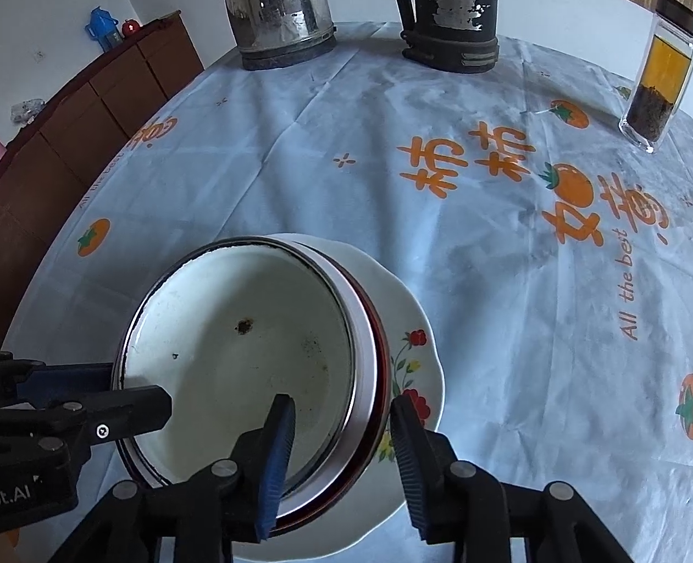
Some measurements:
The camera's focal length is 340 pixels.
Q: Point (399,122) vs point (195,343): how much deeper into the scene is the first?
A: Point (399,122) sits 6.1 in further back.
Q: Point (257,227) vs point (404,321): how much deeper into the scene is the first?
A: Point (257,227) sits 3.9 in further back.
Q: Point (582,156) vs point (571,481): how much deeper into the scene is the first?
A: Point (582,156) sits 5.0 in further back.
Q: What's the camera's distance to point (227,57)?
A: 20.0 in.
